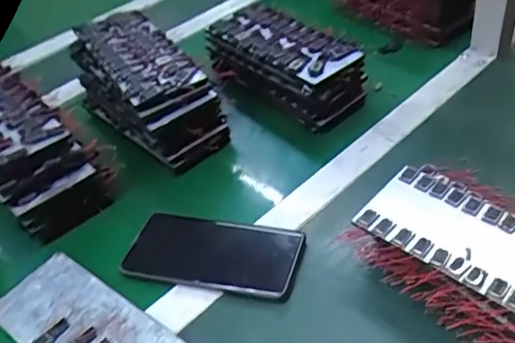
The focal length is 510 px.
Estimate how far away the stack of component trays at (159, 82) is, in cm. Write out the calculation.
Edge pixels: (76, 27), (217, 151)
Real size ≈ 21.8 cm
Size in the image = √((217 − 76)² + (151 − 27)²) = 188 px
Depth = focal length × real size ÷ size in the image = 510 × 21.8 ÷ 188 = 59.1 cm
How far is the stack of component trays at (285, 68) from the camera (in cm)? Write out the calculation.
Edge pixels: (218, 21), (361, 106)
Real size ≈ 20.9 cm
Size in the image = √((361 − 218)² + (106 − 21)²) = 166 px
Depth = focal length × real size ÷ size in the image = 510 × 20.9 ÷ 166 = 64.2 cm
